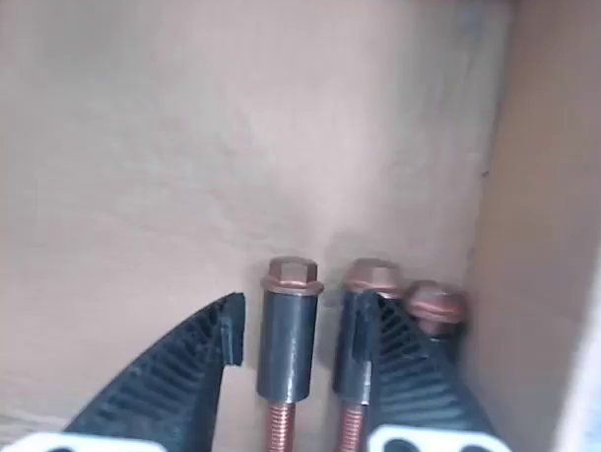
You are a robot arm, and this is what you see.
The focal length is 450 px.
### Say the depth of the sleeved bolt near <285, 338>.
15.2 cm

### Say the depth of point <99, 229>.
17.0 cm

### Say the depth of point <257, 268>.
16.8 cm

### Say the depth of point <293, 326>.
15.2 cm

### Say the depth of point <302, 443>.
17.4 cm

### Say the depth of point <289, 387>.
15.4 cm

